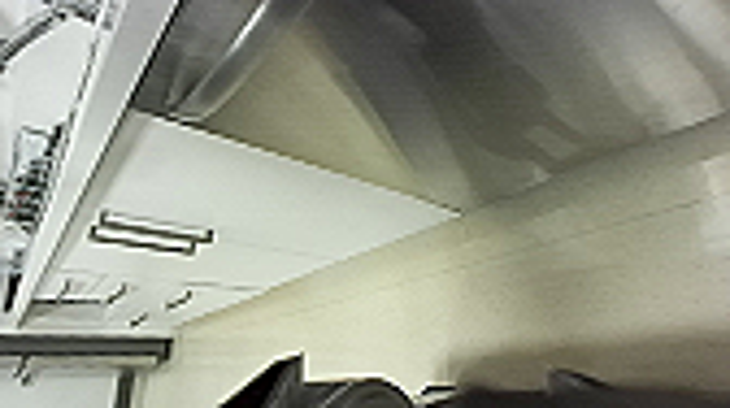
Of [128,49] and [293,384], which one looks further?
[128,49]

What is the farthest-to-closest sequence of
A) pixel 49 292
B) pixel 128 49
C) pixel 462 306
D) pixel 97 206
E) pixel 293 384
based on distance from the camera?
pixel 49 292 > pixel 462 306 > pixel 97 206 > pixel 128 49 > pixel 293 384

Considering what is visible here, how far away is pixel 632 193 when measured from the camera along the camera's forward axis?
2.523 feet

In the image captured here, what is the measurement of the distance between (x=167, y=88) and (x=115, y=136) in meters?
0.17

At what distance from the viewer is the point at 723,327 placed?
0.64m

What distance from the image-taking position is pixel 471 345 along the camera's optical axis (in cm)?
94.9

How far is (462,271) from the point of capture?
1.01 metres

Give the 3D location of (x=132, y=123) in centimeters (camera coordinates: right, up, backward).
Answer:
(-31.0, 10.7, -52.5)

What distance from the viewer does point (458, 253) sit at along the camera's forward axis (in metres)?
1.04

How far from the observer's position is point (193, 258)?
111.8 cm

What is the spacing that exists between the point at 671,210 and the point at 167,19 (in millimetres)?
850

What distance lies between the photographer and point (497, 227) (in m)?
0.97

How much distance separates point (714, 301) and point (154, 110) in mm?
907

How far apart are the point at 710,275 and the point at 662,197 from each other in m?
0.15

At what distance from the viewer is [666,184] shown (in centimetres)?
73.4

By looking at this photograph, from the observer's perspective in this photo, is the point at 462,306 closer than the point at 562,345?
No

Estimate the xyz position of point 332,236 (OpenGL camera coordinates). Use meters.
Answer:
(-0.083, -0.088, -1.031)

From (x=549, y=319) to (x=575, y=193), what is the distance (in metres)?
0.28

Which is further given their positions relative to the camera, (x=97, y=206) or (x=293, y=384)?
(x=97, y=206)

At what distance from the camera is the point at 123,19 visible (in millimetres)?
344

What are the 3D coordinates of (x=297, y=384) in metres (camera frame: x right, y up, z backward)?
(-0.027, -0.075, -0.162)

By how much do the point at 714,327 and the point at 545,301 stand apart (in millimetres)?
274

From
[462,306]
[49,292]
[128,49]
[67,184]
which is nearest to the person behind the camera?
[128,49]
